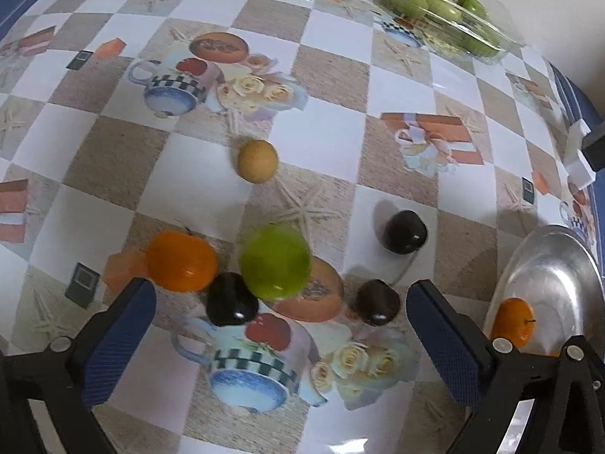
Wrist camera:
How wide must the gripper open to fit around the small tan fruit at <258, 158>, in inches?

Maybe 1.0 inches.

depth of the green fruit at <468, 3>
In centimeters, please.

The green fruit at <468, 3> sits about 30.1 centimeters away.

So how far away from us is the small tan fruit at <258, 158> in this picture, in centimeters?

Estimated at 17.9 centimeters.

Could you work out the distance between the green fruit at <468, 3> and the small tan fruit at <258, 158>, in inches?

Roughly 15.4 inches.

